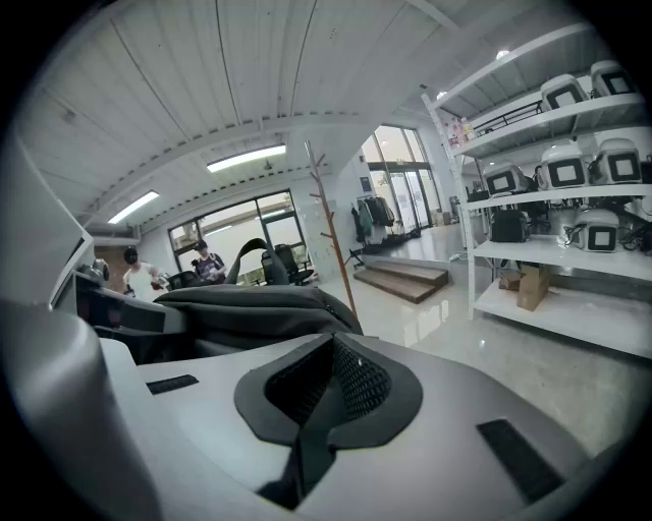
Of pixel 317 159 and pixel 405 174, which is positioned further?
pixel 405 174

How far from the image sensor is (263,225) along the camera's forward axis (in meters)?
3.69

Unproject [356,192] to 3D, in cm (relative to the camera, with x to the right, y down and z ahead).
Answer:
(64.6, -183.3, 403.4)

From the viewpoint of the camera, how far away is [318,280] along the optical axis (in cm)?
372.8

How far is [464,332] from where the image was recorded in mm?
1024

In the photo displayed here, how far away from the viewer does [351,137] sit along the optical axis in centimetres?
246.6

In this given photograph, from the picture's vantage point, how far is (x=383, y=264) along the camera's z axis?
3.09 meters

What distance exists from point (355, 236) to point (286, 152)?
8.484 feet

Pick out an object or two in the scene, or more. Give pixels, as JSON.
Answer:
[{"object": "thin black webbing strip", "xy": [304, 458]}]

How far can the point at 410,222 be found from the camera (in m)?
4.87

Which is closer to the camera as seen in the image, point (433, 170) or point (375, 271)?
point (375, 271)

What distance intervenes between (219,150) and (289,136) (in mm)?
1135

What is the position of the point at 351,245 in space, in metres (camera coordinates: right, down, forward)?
(0.518, -0.356, 4.083)

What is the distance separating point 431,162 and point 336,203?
480.4cm

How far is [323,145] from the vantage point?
2.65 m

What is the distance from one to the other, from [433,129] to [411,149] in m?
1.90

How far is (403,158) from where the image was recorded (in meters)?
4.74

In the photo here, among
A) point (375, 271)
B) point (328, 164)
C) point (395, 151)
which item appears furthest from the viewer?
point (395, 151)
